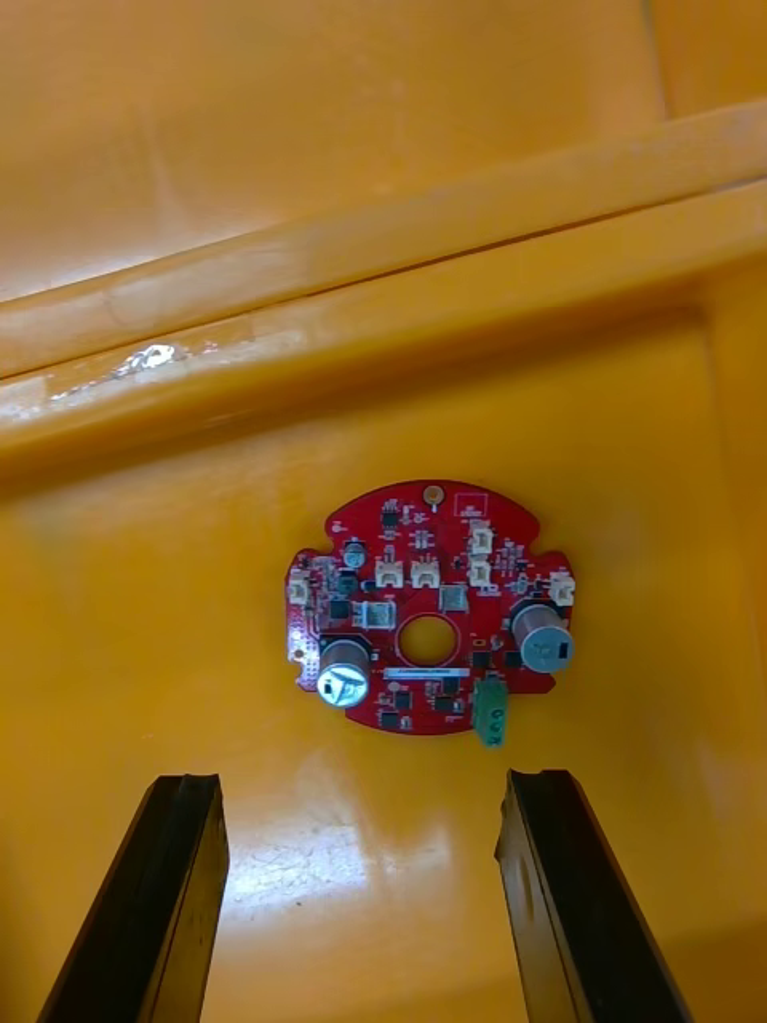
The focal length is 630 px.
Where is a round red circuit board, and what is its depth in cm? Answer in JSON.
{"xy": [429, 611], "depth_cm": 19.9}
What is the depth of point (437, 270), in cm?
13.3
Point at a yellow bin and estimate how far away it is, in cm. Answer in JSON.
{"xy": [144, 624], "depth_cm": 21.0}
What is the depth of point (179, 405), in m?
0.14
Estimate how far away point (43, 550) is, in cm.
20.6
